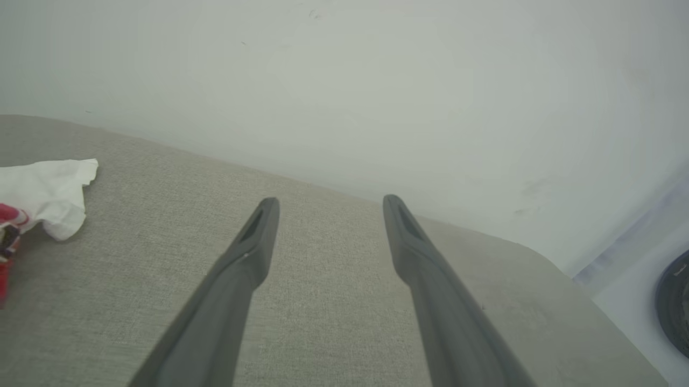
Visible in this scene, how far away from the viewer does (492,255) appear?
19.17 inches

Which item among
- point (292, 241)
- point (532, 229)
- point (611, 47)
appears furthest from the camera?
point (532, 229)

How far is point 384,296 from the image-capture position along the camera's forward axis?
29.2 cm

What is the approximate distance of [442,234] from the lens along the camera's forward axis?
0.481m

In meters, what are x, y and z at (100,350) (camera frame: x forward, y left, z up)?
(0.163, 0.158, -0.109)

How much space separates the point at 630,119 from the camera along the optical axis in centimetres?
67.4

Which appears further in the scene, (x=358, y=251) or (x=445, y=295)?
(x=358, y=251)

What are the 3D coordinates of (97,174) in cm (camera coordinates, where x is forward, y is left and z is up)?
(28.9, 27.7, 1.2)

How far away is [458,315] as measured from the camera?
5.9cm

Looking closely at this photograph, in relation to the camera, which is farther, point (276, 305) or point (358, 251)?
point (358, 251)

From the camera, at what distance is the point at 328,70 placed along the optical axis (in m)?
0.529

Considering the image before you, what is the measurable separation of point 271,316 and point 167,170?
0.815 feet

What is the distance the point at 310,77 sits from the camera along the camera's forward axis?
0.532 metres

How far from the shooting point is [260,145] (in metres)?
0.589

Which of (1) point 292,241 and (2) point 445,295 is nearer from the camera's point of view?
(2) point 445,295

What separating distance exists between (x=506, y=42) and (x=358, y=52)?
1.047ft

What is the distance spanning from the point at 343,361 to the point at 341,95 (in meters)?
0.478

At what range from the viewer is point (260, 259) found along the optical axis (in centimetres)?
8.2

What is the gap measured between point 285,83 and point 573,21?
2.056 feet

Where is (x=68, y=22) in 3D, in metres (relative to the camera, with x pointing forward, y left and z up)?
(0.436, 0.486, 0.289)

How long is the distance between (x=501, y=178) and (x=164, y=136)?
836 mm

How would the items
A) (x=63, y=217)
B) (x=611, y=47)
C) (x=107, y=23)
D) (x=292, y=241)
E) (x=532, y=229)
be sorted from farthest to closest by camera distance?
(x=532, y=229) > (x=611, y=47) > (x=107, y=23) > (x=292, y=241) > (x=63, y=217)

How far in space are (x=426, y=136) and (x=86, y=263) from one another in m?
0.612
